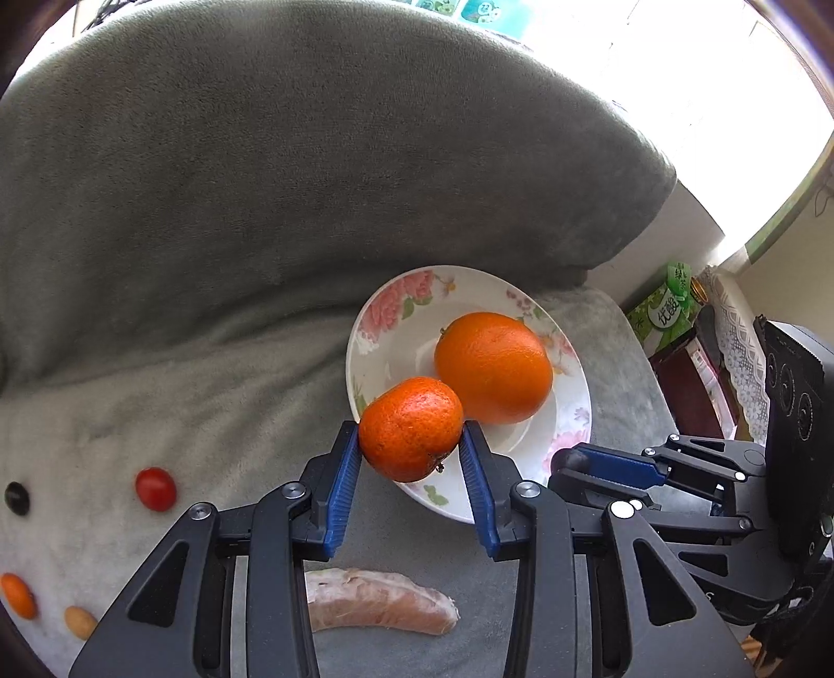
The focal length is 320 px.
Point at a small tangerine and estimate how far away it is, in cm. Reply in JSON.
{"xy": [411, 428], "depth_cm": 10.0}
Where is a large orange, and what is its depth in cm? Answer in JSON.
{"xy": [494, 366], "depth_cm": 16.8}
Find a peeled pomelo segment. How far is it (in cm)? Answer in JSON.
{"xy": [378, 608], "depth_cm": 12.0}
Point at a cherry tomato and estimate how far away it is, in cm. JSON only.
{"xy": [155, 489], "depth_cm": 11.3}
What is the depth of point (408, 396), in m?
0.107
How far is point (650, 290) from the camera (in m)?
0.562
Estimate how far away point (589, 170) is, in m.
0.190
